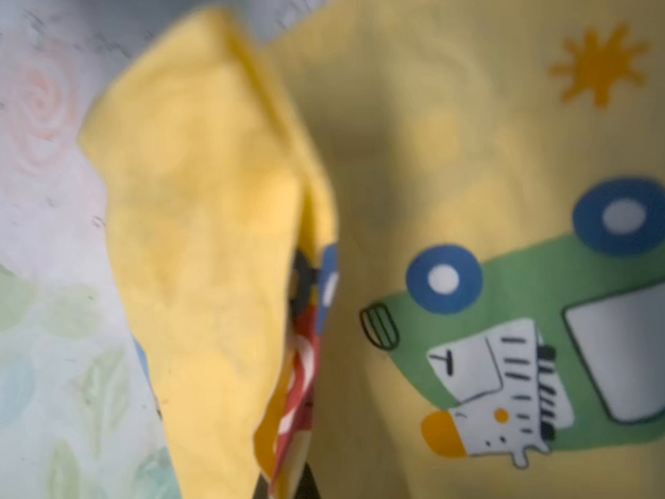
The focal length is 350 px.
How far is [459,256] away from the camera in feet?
0.350

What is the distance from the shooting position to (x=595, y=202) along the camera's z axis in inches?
4.09

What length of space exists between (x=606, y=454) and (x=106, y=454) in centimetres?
16.5

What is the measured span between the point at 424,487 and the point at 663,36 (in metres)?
0.127

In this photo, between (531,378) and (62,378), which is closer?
(531,378)

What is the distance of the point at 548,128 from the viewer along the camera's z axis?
0.105 m

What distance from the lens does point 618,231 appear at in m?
0.103

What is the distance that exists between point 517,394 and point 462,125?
0.071 m

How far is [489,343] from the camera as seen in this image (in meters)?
0.106

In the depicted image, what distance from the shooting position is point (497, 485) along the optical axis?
4.20 inches

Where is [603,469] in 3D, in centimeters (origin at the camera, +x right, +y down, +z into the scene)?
(7.1, 5.5, 10.3)

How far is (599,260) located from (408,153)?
0.180ft

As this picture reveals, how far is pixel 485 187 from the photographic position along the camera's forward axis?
0.106 metres

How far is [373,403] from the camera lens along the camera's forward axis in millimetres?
112

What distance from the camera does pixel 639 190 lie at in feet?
0.338

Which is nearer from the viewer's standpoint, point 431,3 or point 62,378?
point 431,3

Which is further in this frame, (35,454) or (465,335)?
(35,454)

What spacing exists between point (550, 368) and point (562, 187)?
0.045m

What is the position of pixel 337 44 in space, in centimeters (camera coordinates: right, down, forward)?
(0.1, -5.6, 10.9)

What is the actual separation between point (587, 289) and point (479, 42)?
0.067 m

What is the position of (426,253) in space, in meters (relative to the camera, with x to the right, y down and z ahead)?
(0.026, 0.002, 0.108)
